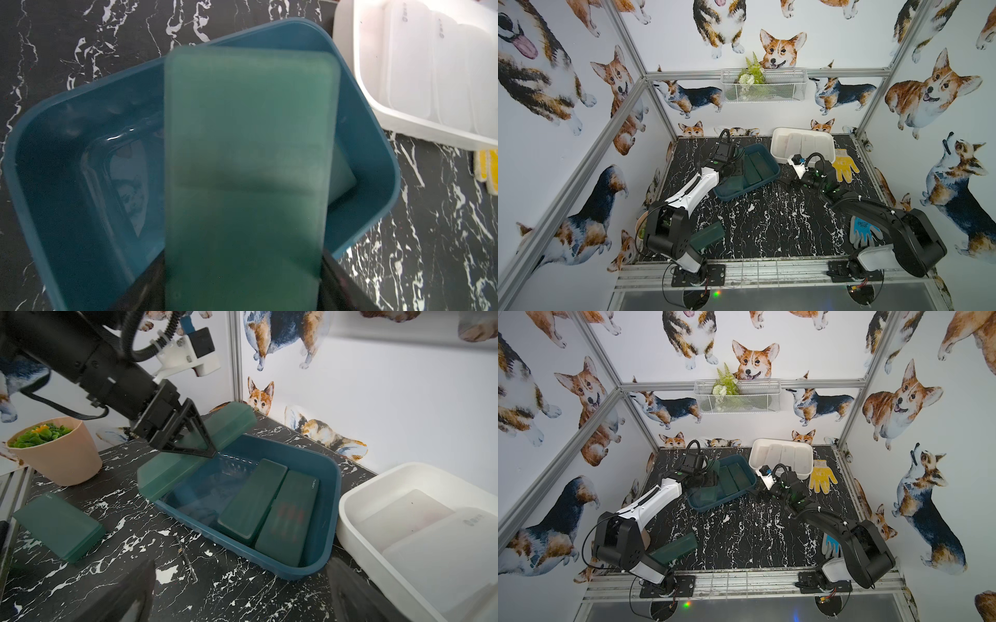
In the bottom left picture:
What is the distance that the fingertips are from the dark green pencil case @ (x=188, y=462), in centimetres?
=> 17.0cm
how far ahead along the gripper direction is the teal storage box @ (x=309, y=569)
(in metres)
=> 0.073m
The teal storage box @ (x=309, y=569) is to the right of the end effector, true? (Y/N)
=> Y
